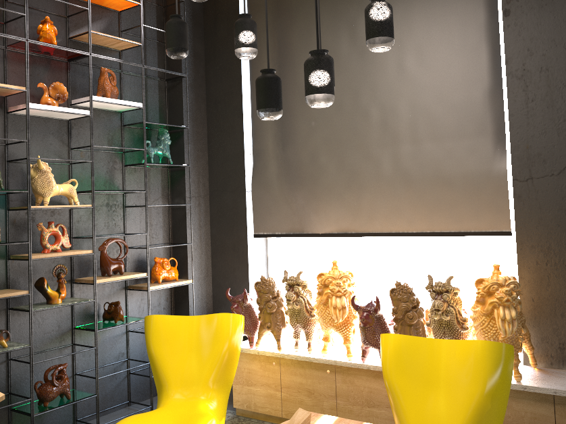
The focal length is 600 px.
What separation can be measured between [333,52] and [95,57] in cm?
182

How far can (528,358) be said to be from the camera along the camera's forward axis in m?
3.68

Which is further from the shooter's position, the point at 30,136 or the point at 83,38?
the point at 83,38

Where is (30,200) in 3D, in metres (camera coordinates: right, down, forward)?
(-1.67, -0.08, 3.99)

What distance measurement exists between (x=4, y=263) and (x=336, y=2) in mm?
3111

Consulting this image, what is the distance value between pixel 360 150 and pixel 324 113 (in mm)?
439

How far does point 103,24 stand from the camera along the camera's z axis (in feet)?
15.8

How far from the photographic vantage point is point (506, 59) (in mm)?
3683

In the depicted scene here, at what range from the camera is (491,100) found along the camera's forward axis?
3.97m

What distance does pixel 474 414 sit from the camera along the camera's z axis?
2753mm

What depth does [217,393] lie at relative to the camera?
379 cm

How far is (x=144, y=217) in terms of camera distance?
5.12 m

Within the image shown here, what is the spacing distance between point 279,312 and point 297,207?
978 millimetres

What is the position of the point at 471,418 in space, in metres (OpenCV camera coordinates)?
(0.86, 0.94, 2.76)

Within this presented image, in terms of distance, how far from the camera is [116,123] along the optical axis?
16.1 feet

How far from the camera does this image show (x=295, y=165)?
16.1 feet

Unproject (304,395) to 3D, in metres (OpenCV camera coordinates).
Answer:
(0.15, 1.26, 4.19)

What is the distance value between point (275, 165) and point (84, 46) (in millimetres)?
1798

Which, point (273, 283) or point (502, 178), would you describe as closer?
point (502, 178)

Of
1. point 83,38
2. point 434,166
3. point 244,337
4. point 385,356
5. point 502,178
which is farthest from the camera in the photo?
point 244,337

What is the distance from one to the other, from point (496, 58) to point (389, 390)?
2.34 metres

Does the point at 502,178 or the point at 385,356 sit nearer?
the point at 385,356

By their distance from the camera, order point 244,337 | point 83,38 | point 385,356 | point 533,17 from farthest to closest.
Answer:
point 244,337 > point 83,38 > point 533,17 > point 385,356
